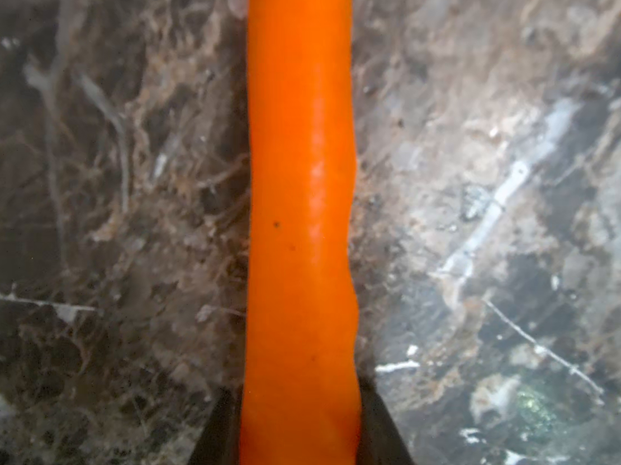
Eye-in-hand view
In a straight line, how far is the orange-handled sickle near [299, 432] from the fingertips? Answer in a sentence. The gap between the jaw tips and the orange-handled sickle near [299, 432] is about 2.3 cm.
